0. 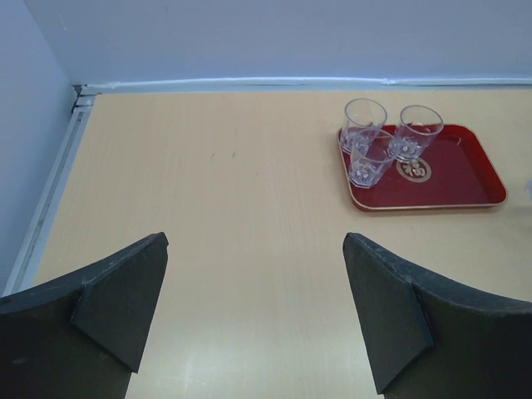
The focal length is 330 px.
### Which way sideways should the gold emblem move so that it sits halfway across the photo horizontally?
left

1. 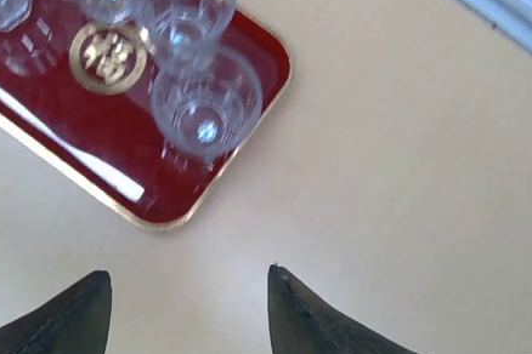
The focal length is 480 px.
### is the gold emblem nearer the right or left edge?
left

